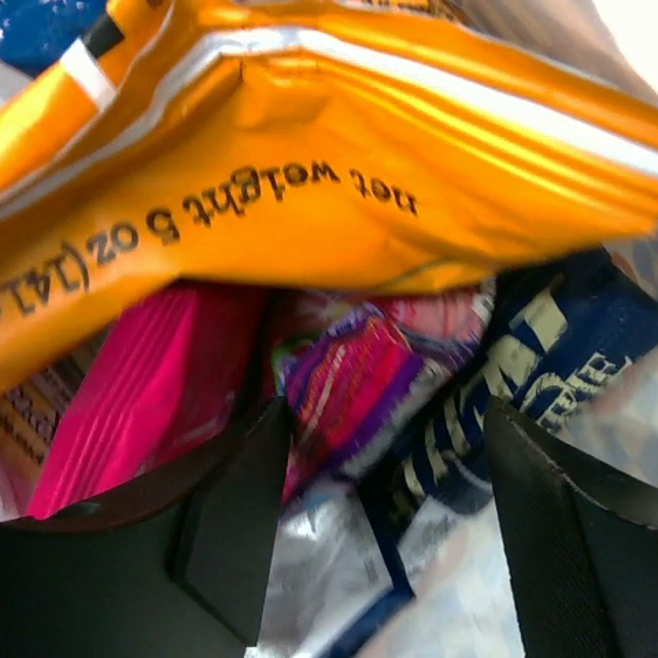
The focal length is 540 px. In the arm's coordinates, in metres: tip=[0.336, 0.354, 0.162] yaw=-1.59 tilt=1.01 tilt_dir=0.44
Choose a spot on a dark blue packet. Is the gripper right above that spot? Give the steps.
Dark blue packet: pixel (516, 370)
Going straight down, the gripper lands at: (384, 402)
Error right in the picture: about 0.032 m
Error up in the picture: about 0.010 m
Picture right, in the arm's axes = (cos(yaw), sin(yaw)) = (cos(-1.59), sin(-1.59)) = (-0.019, -1.000)
Picture up, in the arm's axes = (-sin(yaw), cos(yaw)) = (1.000, -0.019)
Move = error right * picture right + error up * picture up = 0.032 * (-0.019, -1.000) + 0.010 * (1.000, -0.019) = (0.009, -0.032) m
Goal = tip + move = (0.336, 0.354) + (0.009, -0.032) = (0.345, 0.322) m
Distance to move = sqrt(0.009^2 + (-0.032)^2) = 0.033 m
Lined up (within 0.02 m)? 0.033 >= 0.02, so no
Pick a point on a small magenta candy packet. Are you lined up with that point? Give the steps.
Small magenta candy packet: pixel (358, 377)
Going straight down, the gripper lands at: (384, 402)
Error right in the picture: about 0.007 m (measured in the arm's xy plane; from this camera angle, the point appears left of the landing spot)
Error up in the picture: about 0.009 m
Picture right, in the arm's axes = (cos(yaw), sin(yaw)) = (cos(-1.59), sin(-1.59)) = (-0.019, -1.000)
Picture up, in the arm's axes = (-sin(yaw), cos(yaw)) = (1.000, -0.019)
Move = error right * picture right + error up * picture up = 0.007 * (-0.019, -1.000) + 0.009 * (1.000, -0.019) = (0.009, -0.007) m
Goal = tip + move = (0.336, 0.354) + (0.009, -0.007) = (0.345, 0.347) m
Distance to move = sqrt(0.009^2 + (-0.007)^2) = 0.011 m
Lined up (within 0.02 m)? 0.011 < 0.02, so yes
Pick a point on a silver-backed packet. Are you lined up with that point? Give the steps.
Silver-backed packet: pixel (337, 549)
Going straight down, the gripper lands at: (384, 402)
Error right in the picture: about -0.018 m
Error up in the picture: about -0.045 m
Picture right, in the arm's axes = (cos(yaw), sin(yaw)) = (cos(-1.59), sin(-1.59)) = (-0.019, -1.000)
Picture up, in the arm's axes = (-sin(yaw), cos(yaw)) = (1.000, -0.019)
Move = error right * picture right + error up * picture up = -0.018 * (-0.019, -1.000) + (-0.045) * (1.000, -0.019) = (-0.045, 0.019) m
Goal = tip + move = (0.336, 0.354) + (-0.045, 0.019) = (0.291, 0.373) m
Distance to move = sqrt((-0.045)^2 + 0.019^2) = 0.049 m
Lined up (within 0.02 m)? 0.049 >= 0.02, so no
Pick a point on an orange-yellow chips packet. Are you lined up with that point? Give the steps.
Orange-yellow chips packet: pixel (283, 178)
Going straight down, the gripper lands at: (384, 402)
Error right in the picture: about 0.008 m (measured in the arm's xy plane; from this camera angle, the point appears left of the landing spot)
Error up in the picture: about 0.050 m
Picture right, in the arm's axes = (cos(yaw), sin(yaw)) = (cos(-1.59), sin(-1.59)) = (-0.019, -1.000)
Picture up, in the arm's axes = (-sin(yaw), cos(yaw)) = (1.000, -0.019)
Move = error right * picture right + error up * picture up = 0.008 * (-0.019, -1.000) + 0.050 * (1.000, -0.019) = (0.050, -0.009) m
Goal = tip + move = (0.336, 0.354) + (0.050, -0.009) = (0.386, 0.345) m
Distance to move = sqrt(0.050^2 + (-0.009)^2) = 0.051 m
Lined up (within 0.02 m)? 0.051 >= 0.02, so no
